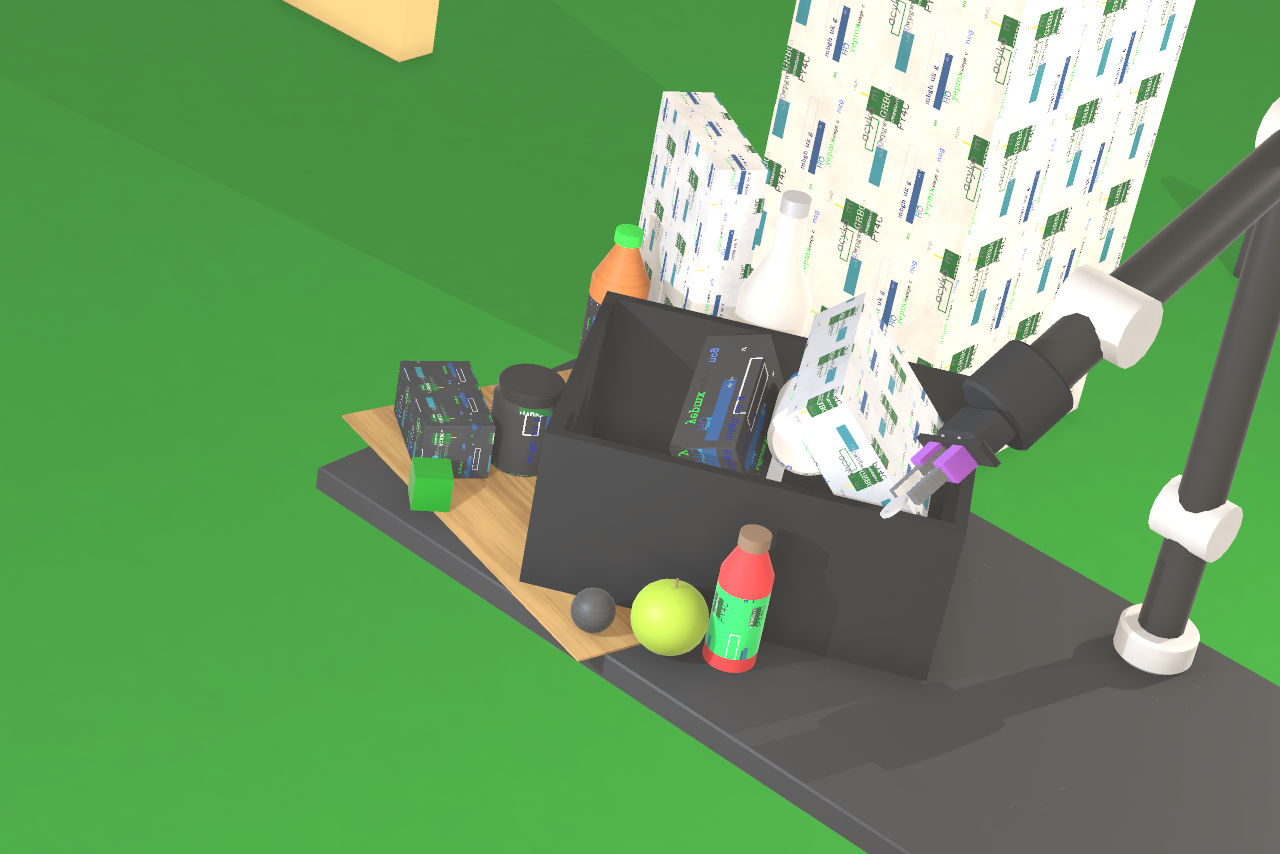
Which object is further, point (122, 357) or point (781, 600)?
point (122, 357)

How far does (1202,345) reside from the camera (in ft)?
16.64

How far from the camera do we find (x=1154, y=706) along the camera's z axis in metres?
2.52

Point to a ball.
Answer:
(593, 610)

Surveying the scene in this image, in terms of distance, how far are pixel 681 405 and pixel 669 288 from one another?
138 millimetres

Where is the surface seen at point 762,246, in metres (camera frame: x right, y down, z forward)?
(0.205, -0.302, 4.383)

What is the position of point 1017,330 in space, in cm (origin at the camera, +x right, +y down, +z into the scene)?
(63.6, -16.2, 441.2)

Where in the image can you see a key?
[897,503]

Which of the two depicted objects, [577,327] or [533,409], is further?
[577,327]

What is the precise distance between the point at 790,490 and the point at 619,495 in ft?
0.53

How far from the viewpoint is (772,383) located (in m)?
2.61

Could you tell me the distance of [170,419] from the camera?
4246 millimetres

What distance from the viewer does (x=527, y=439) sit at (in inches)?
104.27

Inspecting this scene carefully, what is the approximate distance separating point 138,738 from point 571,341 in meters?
1.38

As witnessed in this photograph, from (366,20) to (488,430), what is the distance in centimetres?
313.5

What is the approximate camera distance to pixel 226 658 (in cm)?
373.4

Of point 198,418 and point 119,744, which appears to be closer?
point 119,744

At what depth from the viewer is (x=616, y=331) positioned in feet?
8.85

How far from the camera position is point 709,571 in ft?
8.11
